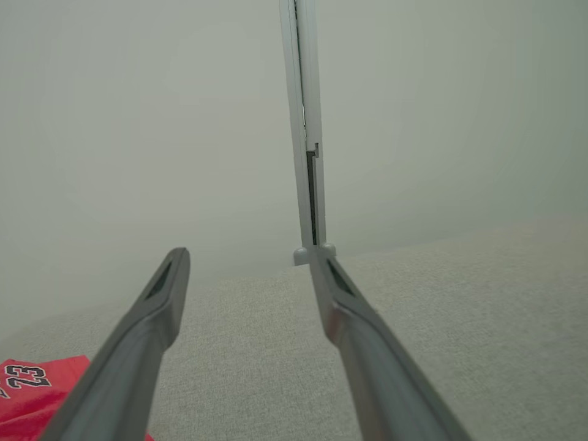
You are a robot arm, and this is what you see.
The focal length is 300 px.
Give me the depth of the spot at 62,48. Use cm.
53.2cm.

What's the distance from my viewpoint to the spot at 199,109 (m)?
0.627m.

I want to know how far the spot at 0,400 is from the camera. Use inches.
6.8in.

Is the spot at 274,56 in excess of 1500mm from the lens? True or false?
False.

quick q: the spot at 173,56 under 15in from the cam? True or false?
False.

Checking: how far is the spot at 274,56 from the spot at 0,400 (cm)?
67.1cm.

